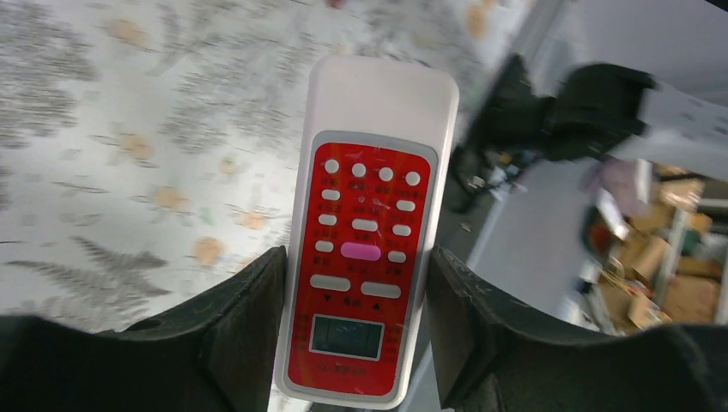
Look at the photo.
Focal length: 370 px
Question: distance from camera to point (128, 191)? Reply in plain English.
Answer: Maybe 210 millimeters.

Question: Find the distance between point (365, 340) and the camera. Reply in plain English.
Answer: It's roughly 137 millimeters from the lens.

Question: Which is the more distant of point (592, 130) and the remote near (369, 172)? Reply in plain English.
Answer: Point (592, 130) is more distant.

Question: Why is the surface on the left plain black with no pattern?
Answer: It isn't plain black; it is a pale surface with a plant-like pattern in grey and tan.

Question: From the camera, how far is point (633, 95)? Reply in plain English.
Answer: About 332 millimeters from the camera.

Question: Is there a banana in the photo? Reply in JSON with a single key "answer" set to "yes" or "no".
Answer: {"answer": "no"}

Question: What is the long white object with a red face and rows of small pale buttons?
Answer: It looks like a remote control.

